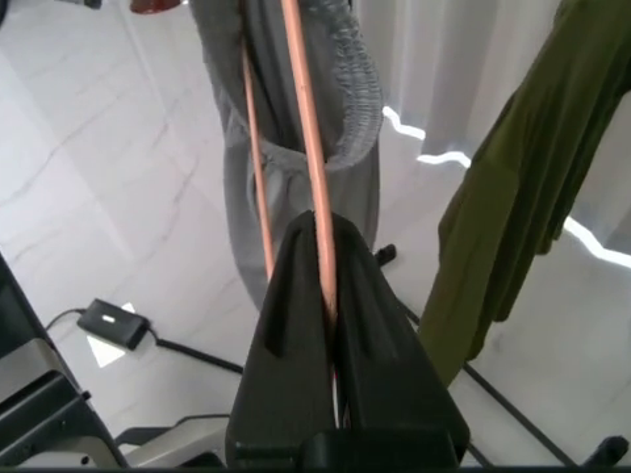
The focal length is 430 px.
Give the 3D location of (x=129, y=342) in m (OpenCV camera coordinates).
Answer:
(-0.545, 0.310, 1.201)

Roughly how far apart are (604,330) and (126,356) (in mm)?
1322

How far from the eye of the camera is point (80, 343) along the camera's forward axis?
1.241 metres

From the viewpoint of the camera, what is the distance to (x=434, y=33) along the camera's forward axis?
1358 millimetres

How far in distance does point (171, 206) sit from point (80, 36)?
188.5cm

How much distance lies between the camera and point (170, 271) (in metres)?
1.407

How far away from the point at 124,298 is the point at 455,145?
1281 mm

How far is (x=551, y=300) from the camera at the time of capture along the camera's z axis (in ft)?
4.123

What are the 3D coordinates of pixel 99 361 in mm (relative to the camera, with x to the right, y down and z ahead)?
(-639, 371, 1201)

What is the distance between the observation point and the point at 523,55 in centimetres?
121.4

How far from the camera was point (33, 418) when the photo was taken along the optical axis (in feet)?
1.333

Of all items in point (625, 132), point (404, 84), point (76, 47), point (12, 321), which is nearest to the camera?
point (12, 321)

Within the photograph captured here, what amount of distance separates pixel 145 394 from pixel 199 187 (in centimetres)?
83.1

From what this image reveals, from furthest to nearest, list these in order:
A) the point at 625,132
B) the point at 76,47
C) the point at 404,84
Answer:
1. the point at 76,47
2. the point at 404,84
3. the point at 625,132

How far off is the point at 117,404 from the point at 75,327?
1.036 feet

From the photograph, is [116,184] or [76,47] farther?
[76,47]

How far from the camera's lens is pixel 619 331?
1.170m

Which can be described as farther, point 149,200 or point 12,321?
point 149,200

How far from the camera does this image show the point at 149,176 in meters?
1.730

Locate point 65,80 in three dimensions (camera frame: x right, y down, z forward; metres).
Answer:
(-1.427, -0.888, 2.292)

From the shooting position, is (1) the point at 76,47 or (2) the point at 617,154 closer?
(2) the point at 617,154

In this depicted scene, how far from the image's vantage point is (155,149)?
184.8 centimetres

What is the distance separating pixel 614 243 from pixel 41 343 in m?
1.433
